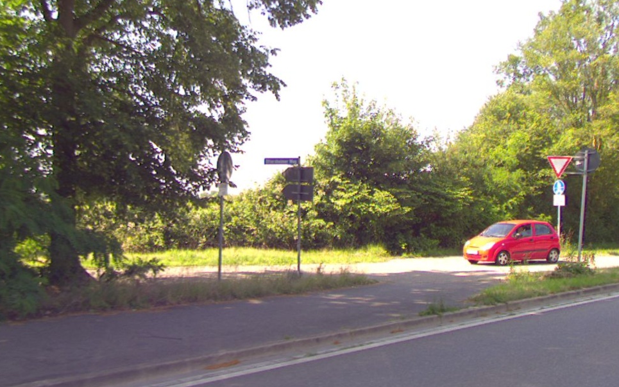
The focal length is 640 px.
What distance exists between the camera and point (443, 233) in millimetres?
28572

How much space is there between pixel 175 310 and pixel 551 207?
2912 cm

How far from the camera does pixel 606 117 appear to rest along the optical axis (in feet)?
117

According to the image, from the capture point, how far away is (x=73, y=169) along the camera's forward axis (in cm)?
1196

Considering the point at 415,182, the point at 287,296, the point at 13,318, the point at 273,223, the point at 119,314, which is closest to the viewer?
the point at 13,318

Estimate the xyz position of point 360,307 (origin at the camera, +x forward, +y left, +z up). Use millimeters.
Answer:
(10069, -780, -1713)

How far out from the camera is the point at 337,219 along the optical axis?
2681 cm

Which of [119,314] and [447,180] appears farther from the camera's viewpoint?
[447,180]

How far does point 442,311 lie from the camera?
9617 mm

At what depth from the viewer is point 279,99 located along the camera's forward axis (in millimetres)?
12919

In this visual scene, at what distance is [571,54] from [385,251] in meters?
15.6

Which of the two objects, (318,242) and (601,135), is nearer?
(318,242)

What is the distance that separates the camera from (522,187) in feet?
107

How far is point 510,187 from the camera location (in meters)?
31.3

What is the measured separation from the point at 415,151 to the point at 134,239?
13.3 m

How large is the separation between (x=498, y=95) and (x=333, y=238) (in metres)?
14.5

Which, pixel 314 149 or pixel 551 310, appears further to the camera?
pixel 314 149

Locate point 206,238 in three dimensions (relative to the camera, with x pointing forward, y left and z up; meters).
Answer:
(23.87, 3.92, -1.64)

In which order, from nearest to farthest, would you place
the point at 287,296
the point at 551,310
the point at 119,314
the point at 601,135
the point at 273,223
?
the point at 119,314
the point at 551,310
the point at 287,296
the point at 273,223
the point at 601,135

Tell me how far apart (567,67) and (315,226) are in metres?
16.9

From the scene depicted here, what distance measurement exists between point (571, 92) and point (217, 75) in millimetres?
29999

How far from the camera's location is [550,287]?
12766mm

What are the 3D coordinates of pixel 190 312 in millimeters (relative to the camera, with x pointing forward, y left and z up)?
(8916, 1692, -1629)
